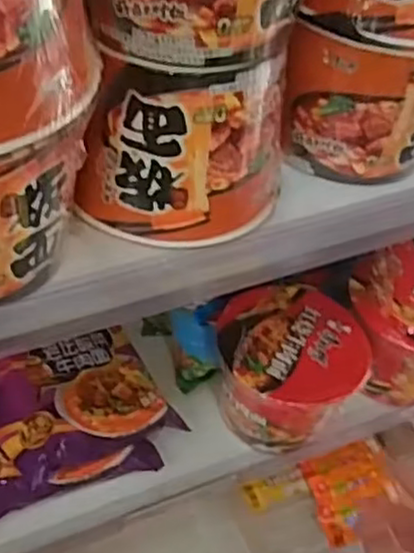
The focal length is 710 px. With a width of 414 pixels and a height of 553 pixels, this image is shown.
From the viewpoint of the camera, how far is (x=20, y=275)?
0.361m

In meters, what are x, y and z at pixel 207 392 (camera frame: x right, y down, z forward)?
(0.000, 0.116, 0.709)

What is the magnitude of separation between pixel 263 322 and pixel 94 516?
0.231 m

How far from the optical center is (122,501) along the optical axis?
0.633 m

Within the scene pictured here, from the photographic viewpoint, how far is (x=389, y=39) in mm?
396

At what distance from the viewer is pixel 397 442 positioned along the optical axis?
0.983 metres

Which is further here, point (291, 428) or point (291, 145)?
point (291, 428)

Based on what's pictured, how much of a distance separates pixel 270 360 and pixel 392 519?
0.591ft

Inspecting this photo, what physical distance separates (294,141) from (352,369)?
238 millimetres

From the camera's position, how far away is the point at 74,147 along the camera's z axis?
0.339 m

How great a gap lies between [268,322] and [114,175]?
0.286 meters

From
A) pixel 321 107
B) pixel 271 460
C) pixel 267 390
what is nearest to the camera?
pixel 321 107

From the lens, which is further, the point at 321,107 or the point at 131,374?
the point at 131,374

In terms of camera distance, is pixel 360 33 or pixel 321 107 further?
pixel 321 107

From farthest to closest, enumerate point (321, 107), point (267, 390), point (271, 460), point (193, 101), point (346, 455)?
point (346, 455), point (271, 460), point (267, 390), point (321, 107), point (193, 101)

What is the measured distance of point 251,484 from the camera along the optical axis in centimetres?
94.8

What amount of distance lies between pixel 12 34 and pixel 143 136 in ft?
0.395

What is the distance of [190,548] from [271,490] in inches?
5.17

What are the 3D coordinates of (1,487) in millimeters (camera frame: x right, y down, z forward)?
(-168, 172, 567)

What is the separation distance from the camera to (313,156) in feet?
1.557

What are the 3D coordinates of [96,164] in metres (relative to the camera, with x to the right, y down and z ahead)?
(-0.063, -0.063, 0.402)

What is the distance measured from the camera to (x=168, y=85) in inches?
15.41

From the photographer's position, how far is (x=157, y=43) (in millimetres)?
344
